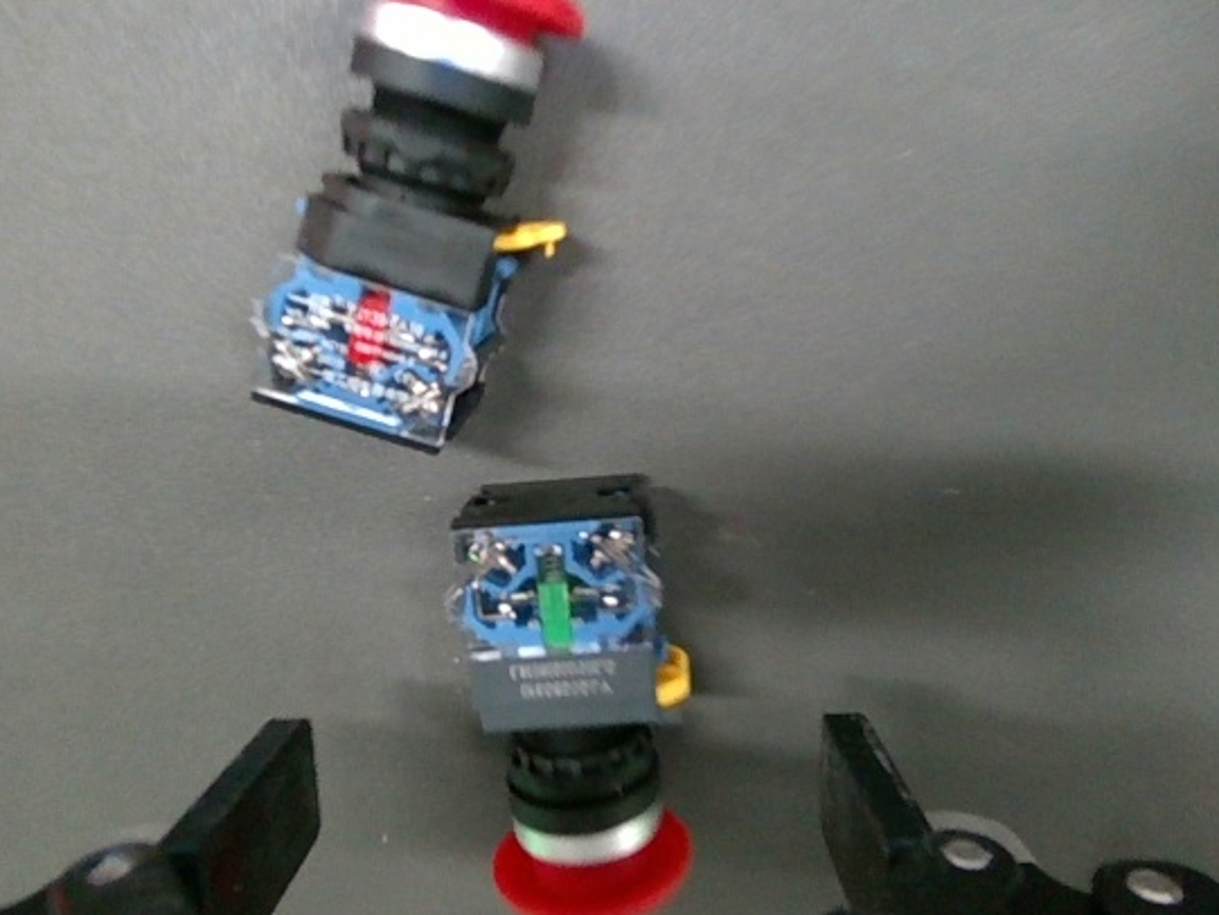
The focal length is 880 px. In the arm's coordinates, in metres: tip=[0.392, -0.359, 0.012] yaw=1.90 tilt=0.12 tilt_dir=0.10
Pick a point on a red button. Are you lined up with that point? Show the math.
Red button: pixel (568, 731)
Where the gripper would land: (571, 774)
Gap right in the image ≈ 0.000 m
Gap up in the image ≈ 0.013 m
Image right, in the arm's axes = (cos(yaw), sin(yaw)) = (cos(1.90), sin(1.90)) = (-0.323, 0.946)
Image up, in the arm's axes = (-sin(yaw), cos(yaw)) = (-0.946, -0.323)
Move = gap right · image right + gap up · image up = 0.000 · (-0.323, 0.946) + 0.013 · (-0.946, -0.323) = (-0.012, -0.004) m
Goal = tip + move = (0.392, -0.359) + (-0.012, -0.004) = (0.380, -0.363) m
Distance to move = √((-0.012)² + (-0.004)²) = 0.013 m
Lined up (within 0.02 m)? 0.013 < 0.02, so yes
